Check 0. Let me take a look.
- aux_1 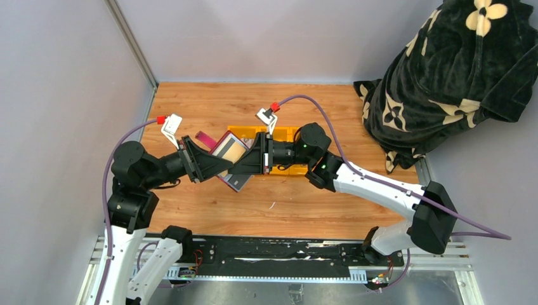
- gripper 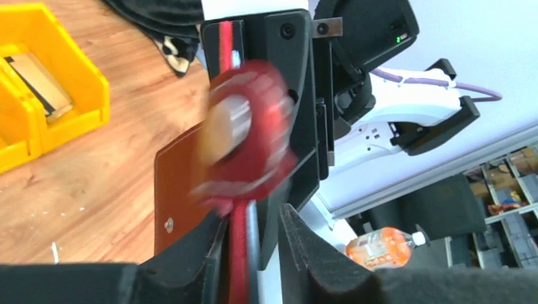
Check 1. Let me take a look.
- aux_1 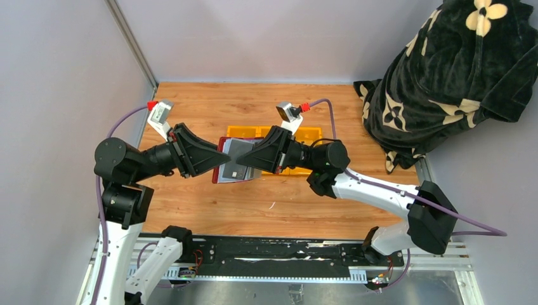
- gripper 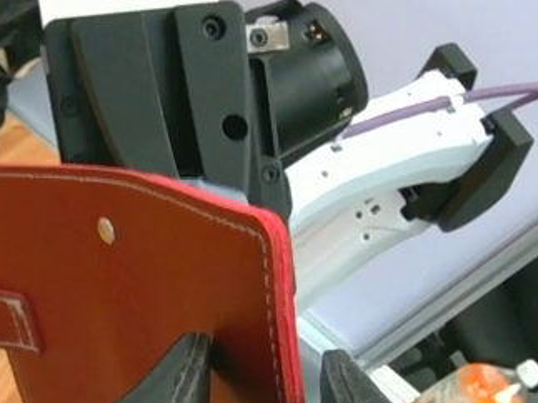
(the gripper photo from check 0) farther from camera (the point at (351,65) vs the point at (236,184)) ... The point at (351,65)
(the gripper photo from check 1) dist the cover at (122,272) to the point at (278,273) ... 2.3 in
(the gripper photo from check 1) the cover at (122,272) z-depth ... 6.6 in
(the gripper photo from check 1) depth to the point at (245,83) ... 8.4 in
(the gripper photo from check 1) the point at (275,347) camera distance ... 5.0 in
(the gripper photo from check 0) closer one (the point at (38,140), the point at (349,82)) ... The point at (349,82)
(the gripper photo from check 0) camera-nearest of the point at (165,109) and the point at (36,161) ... The point at (36,161)
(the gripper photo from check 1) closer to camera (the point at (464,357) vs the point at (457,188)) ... The point at (457,188)
